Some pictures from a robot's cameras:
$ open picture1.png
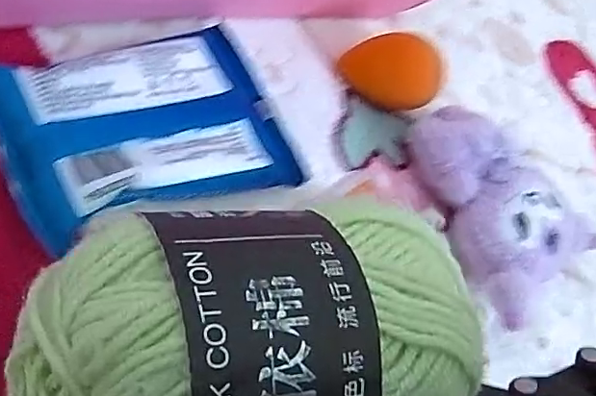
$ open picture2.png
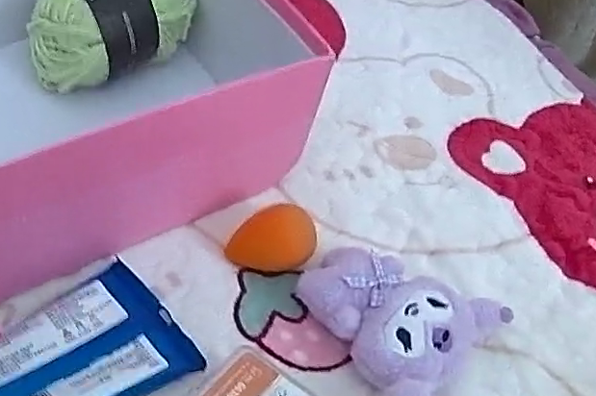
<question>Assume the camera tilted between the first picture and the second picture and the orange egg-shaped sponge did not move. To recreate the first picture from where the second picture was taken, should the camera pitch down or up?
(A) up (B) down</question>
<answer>B</answer>
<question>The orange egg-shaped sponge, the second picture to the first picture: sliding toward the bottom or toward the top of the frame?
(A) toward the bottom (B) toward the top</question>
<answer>B</answer>
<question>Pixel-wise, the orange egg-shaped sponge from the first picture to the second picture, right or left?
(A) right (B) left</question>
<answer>B</answer>
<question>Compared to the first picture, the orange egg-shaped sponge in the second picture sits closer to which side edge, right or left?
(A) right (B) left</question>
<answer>B</answer>
